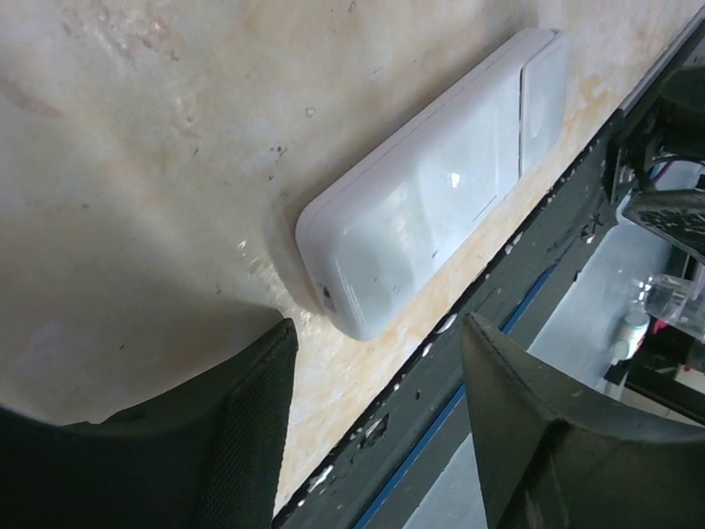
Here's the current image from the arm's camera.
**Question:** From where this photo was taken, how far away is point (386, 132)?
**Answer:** Approx. 152 mm

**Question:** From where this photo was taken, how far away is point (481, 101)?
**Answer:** Approx. 155 mm

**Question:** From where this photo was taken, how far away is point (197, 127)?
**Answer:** Approx. 106 mm

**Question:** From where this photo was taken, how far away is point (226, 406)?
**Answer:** Approx. 82 mm

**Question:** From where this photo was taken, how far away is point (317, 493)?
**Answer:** Approx. 206 mm

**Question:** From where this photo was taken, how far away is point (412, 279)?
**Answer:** Approx. 160 mm

